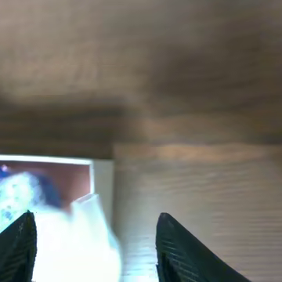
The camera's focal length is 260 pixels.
Operator: Give me the depth of the surface at x=197, y=87.
(a) 23.2 in
(b) 36.3 in
(c) 14.9 in
(d) 9.5 in
Robot: d
Operator: At what distance from the camera does the surface at x=229, y=218 appear?
(a) 6.3 in
(b) 4.4 in
(c) 9.1 in
(d) 13.1 in
Robot: c
Operator: What's the z-distance of the surface at x=119, y=111 from the camera?
(a) 9.5 in
(b) 15.0 in
Robot: a
Operator: Find the distance between the surface at x=11, y=126 and the camera.
(a) 9.5 in
(b) 18.6 in
Robot: a
Operator: At what distance from the camera does the surface at x=59, y=135 appear?
(a) 2.2 in
(b) 4.6 in
(c) 9.5 in
Robot: c
